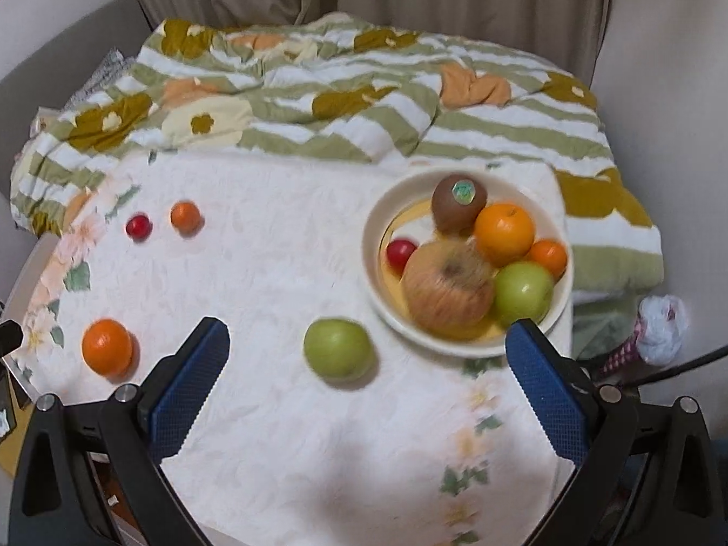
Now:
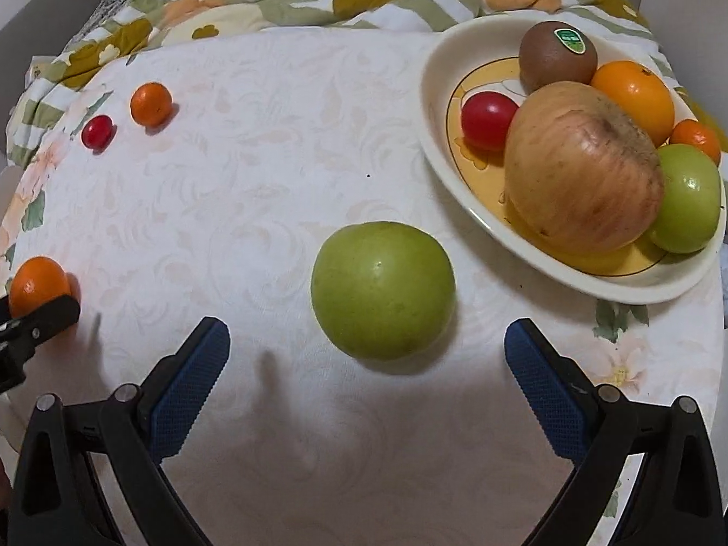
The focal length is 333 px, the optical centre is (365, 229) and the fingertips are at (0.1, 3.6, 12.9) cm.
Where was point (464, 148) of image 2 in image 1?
[389, 269]
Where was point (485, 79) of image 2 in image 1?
[409, 217]
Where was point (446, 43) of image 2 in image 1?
[382, 200]
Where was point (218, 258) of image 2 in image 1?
[245, 330]
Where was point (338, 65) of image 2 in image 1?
[315, 202]
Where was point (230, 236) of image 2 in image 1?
[252, 317]
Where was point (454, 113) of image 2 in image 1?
[383, 248]
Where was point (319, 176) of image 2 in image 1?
[304, 283]
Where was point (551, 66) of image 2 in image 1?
[448, 212]
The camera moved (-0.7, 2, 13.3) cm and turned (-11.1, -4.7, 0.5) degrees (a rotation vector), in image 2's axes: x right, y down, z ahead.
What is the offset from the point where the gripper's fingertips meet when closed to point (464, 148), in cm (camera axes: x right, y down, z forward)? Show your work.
Match in image 1: (389, 269)
Lens distortion: too large to triangulate
Depth by eye ≈ 16.4 cm
Right of the camera ≈ 5.2 cm
Down from the camera ≈ -4.2 cm
From the fingertips = (right, down, depth) - fingertips = (5.2, -4.2, 16.4) - (0.1, 3.6, 12.9) = (5.1, -7.8, 3.5) cm
Is that point where the fingertips would close? no
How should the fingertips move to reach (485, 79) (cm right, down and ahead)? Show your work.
Match in image 1: (409, 217)
Lens distortion: too large to triangulate
Depth by eye ≈ 18.7 cm
Right of the camera ≈ 7.6 cm
Down from the camera ≈ -9.6 cm
From the fingertips = (right, down, depth) - fingertips = (7.6, -9.6, 18.7) - (0.1, 3.6, 12.9) = (7.5, -13.2, 5.8) cm
Is that point where the fingertips would close? no
